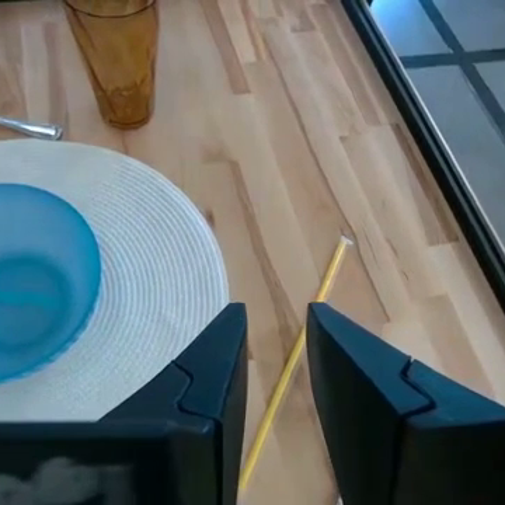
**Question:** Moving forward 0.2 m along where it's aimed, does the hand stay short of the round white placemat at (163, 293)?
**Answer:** yes

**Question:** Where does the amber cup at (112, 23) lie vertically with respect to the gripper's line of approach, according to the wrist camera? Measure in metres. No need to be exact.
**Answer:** 0.10 m up

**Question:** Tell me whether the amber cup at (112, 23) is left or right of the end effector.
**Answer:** left

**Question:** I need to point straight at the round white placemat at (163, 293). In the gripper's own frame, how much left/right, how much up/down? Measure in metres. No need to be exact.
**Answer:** 0.09 m to the left, then 0.14 m down

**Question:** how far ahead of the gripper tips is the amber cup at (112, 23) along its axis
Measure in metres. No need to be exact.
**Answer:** 0.33 m

